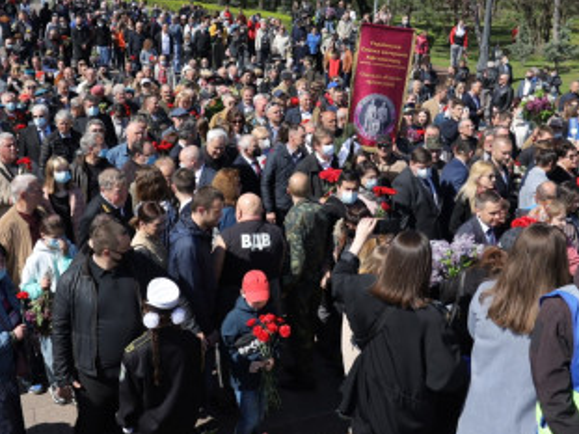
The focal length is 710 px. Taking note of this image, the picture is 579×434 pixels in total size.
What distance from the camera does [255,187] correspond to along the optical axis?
8.23 metres

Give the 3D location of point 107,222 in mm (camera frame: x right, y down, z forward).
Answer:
(-1058, 22, 4128)

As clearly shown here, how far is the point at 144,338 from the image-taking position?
4.10m

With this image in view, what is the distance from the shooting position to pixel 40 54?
2398cm

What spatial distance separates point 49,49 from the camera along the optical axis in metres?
23.9

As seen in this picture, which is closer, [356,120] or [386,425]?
[386,425]

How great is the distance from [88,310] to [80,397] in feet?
2.18

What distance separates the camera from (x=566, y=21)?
33.6 metres

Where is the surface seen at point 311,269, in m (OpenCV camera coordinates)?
(0.19, 0.43, 6.09)

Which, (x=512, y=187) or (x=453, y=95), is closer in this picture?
(x=512, y=187)

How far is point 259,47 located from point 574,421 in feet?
76.0

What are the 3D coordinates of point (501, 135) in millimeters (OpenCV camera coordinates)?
(2402, -944, 7995)

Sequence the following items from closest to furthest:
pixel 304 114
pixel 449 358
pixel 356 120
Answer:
pixel 449 358 → pixel 356 120 → pixel 304 114

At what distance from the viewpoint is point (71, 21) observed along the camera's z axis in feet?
85.5

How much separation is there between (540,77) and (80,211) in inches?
540

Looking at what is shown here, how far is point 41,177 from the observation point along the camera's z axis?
8608 millimetres

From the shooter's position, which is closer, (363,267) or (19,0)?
(363,267)

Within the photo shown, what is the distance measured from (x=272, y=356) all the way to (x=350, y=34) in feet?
66.2

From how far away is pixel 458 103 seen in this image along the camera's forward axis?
12.0 meters

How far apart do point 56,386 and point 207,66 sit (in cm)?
2080

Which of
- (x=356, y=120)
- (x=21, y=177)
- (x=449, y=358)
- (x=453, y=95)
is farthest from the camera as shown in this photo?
(x=453, y=95)

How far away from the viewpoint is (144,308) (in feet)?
13.8

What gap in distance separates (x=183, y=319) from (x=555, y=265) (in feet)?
6.53
